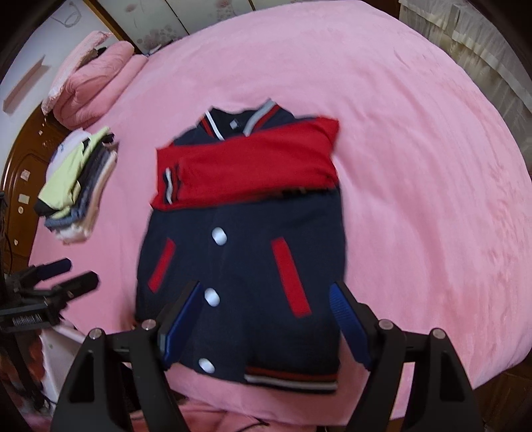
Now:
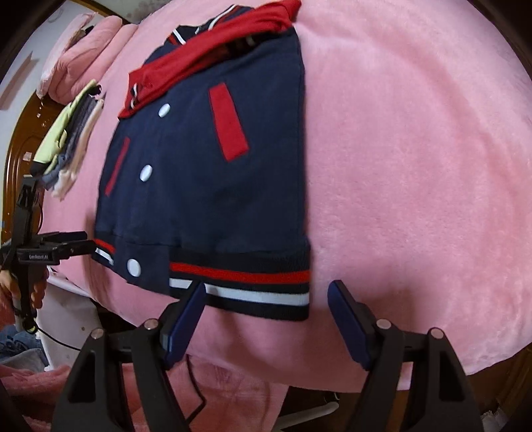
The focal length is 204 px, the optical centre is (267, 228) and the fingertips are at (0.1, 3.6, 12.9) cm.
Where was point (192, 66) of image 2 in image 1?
[245, 195]
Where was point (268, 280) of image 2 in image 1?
[311, 378]
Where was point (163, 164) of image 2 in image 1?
[233, 301]
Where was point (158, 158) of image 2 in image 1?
[225, 292]
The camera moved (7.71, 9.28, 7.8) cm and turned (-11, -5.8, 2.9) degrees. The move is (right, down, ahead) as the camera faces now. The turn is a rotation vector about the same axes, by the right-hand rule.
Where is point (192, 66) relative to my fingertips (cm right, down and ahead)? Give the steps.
Same point in image 1: (245, 195)
Lens distortion: too large to triangulate
Estimated depth: about 16.4 cm
Right of the camera: about -8.4 cm
Down from the camera: about -18.3 cm
From the fingertips = (right, down, depth) - fingertips = (-8.4, -18.3, 16.4) - (0.1, 3.6, 12.9) = (-8.5, -21.9, 3.5) cm
If I closed now, would that point be between the fingertips? no
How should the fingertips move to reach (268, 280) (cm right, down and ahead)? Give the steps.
Same point in image 1: (311, 378)
Lens distortion: too large to triangulate
Estimated depth: about 10.9 cm
Right of the camera = (x - centre x) * depth / focal length = (268 - 267) * 10.9 / 204 = 0.1 cm
Down from the camera = (y - centre y) * depth / focal length = (280 - 228) * 10.9 / 204 = 2.8 cm
From the fingertips = (right, down, depth) - fingertips = (0.1, 2.8, 10.9) - (0.1, 3.6, 12.9) = (0.0, -0.8, -2.0) cm
If I closed now, would that point be between the fingertips? maybe
